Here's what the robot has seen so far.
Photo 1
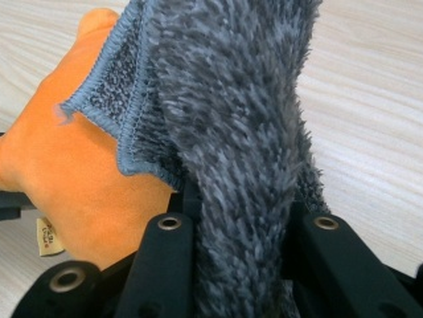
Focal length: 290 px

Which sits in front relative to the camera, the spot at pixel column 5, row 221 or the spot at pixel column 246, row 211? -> Closer: the spot at pixel column 246, row 211
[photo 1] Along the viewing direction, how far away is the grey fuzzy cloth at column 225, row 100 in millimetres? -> Estimated at 73 mm.
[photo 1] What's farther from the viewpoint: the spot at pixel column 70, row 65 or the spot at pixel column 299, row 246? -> Probably the spot at pixel column 70, row 65.
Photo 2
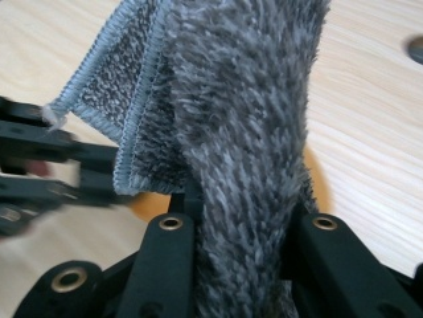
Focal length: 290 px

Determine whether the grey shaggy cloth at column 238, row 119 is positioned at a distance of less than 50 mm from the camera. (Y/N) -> N
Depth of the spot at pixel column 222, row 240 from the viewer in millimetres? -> 71 mm from the camera.
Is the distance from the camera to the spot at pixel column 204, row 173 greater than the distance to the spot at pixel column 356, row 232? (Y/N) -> N
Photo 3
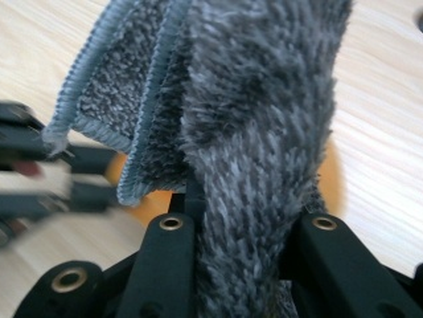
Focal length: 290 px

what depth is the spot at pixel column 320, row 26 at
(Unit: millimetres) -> About 64 mm from the camera.
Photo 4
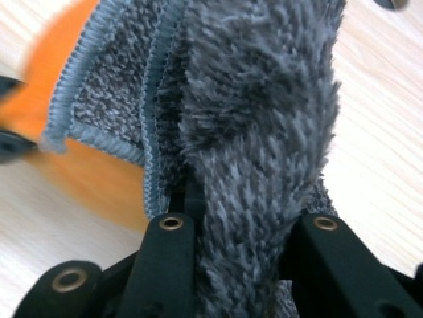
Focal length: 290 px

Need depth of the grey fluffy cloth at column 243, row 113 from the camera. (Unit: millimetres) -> It's 72 mm away.
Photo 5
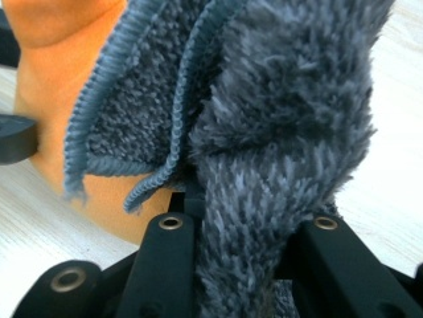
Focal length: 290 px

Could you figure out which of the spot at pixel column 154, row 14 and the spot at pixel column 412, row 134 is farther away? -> Probably the spot at pixel column 412, row 134.
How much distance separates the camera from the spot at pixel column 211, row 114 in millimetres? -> About 72 mm from the camera.
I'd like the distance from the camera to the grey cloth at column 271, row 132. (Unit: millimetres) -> Depth: 69 mm.
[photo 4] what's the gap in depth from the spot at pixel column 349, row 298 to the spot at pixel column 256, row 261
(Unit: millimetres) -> Estimated 21 mm.
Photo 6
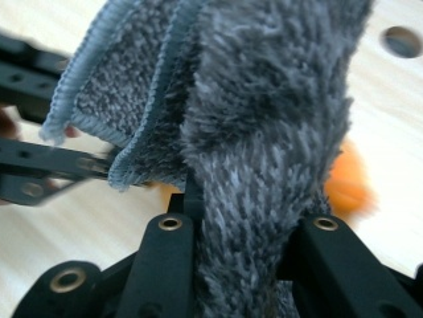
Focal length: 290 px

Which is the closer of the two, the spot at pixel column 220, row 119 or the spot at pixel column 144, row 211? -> Looks like the spot at pixel column 220, row 119.
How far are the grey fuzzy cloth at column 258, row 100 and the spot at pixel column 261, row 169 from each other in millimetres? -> About 17 mm apart.
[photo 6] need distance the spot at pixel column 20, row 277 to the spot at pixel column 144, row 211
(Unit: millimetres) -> My estimate is 114 mm.
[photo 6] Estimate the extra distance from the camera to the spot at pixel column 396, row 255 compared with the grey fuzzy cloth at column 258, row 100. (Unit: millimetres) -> Estimated 187 mm.
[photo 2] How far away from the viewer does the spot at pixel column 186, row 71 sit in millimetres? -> Roughly 75 mm from the viewpoint.
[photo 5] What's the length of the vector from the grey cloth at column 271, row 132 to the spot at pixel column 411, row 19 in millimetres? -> They're about 241 mm apart.
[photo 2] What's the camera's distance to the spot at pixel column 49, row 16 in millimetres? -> About 398 mm from the camera.
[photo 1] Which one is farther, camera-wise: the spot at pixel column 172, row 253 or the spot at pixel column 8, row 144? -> The spot at pixel column 8, row 144 is the farther one.
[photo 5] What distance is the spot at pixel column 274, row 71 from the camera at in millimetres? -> About 61 mm from the camera.
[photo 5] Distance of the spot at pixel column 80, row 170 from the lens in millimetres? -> Depth: 86 mm.
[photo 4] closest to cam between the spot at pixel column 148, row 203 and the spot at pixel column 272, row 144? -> Should be the spot at pixel column 272, row 144.
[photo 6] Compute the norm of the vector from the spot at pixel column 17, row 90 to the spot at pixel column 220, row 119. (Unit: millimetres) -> Just about 138 mm.
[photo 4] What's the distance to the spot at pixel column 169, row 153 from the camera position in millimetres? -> Somewhere near 87 mm.
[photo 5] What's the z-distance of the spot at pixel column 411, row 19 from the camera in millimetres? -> Depth: 230 mm.
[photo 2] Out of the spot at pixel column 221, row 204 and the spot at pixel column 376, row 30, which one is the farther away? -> Farther: the spot at pixel column 376, row 30
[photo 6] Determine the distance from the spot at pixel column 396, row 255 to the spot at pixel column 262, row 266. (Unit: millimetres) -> My estimate is 246 mm.
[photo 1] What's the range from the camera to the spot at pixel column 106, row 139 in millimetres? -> It's roughly 100 mm from the lens.
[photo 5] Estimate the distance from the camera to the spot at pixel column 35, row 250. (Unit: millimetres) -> The spot at pixel column 35, row 250 sits about 170 mm away.
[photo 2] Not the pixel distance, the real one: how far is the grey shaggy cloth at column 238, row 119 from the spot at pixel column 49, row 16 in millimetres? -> About 445 mm.
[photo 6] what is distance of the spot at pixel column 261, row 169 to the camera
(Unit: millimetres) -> 71 mm or so.
